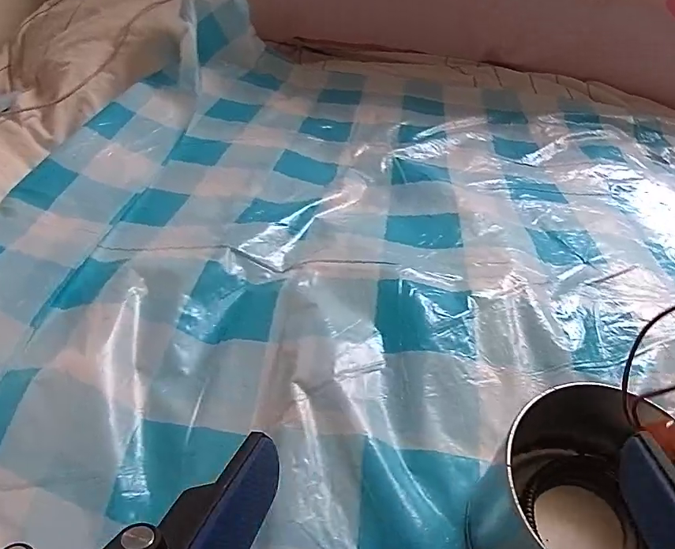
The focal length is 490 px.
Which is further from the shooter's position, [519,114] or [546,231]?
[519,114]

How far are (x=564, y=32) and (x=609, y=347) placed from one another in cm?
63.4

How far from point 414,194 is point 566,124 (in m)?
0.33

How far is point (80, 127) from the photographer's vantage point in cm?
39.3

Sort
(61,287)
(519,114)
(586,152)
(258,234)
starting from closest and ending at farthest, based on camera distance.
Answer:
(61,287), (258,234), (586,152), (519,114)

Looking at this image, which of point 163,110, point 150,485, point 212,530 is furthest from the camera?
point 163,110

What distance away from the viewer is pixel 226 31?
1.940ft

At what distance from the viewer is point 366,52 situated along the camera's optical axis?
75.1 centimetres

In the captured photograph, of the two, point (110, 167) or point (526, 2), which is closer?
point (110, 167)

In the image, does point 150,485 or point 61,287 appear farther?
point 61,287

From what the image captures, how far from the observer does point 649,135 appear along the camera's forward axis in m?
0.58

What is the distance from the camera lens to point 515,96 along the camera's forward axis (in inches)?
25.81

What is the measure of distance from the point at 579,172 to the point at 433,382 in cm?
36.5

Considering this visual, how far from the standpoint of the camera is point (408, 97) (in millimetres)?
636

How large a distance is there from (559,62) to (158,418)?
30.45 inches

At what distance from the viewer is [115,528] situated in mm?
164

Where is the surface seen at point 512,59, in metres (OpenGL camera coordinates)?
(0.273, 0.364, -0.718)

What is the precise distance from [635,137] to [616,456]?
55.4 centimetres

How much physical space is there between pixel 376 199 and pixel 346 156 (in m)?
0.10

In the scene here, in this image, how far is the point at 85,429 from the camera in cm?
19.1

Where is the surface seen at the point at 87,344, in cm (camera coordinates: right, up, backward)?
(-13.1, -3.3, -22.7)

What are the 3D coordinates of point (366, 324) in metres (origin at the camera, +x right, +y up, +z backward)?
(0.015, -0.026, -0.260)

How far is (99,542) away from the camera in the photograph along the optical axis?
0.514ft
